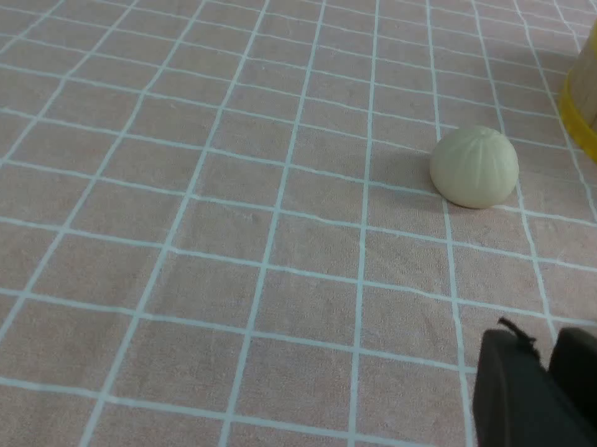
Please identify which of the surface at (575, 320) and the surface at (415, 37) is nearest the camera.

the surface at (575, 320)

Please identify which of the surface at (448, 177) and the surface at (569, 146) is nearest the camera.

the surface at (448, 177)

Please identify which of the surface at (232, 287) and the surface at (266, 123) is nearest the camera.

the surface at (232, 287)

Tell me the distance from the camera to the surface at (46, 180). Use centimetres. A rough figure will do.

29 cm

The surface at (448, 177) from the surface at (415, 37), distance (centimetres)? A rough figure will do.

23 cm

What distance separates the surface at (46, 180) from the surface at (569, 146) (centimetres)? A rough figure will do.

35 cm

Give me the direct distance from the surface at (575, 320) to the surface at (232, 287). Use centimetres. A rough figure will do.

17 cm

